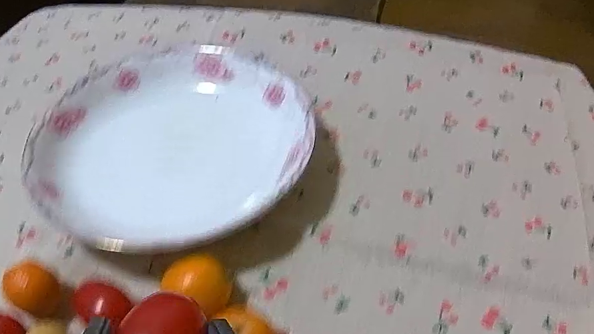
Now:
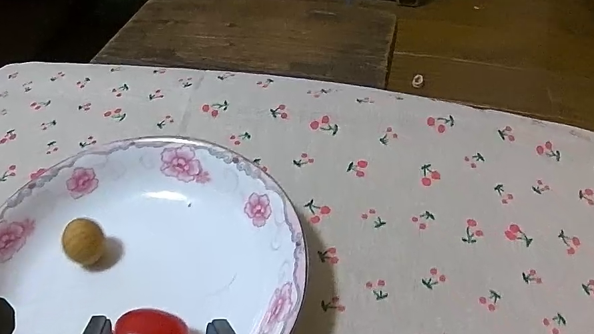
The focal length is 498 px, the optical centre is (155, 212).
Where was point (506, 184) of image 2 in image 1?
[477, 95]
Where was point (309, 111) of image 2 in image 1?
[313, 36]
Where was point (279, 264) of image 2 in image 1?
[292, 130]
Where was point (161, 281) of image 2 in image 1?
[196, 150]
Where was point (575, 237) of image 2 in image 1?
[536, 132]
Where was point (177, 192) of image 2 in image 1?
[206, 87]
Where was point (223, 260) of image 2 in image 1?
[246, 134]
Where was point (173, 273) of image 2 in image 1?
[205, 144]
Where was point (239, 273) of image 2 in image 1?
[261, 142]
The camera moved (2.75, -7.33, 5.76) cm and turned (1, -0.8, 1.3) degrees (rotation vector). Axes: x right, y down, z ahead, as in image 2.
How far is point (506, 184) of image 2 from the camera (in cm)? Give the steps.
Same point in image 1: (477, 95)
Lens distortion: too large to triangulate
Estimated depth ≈ 25.0 cm
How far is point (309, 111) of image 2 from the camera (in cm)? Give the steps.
Same point in image 1: (313, 36)
Lens distortion: too large to triangulate
Estimated depth ≈ 32.6 cm
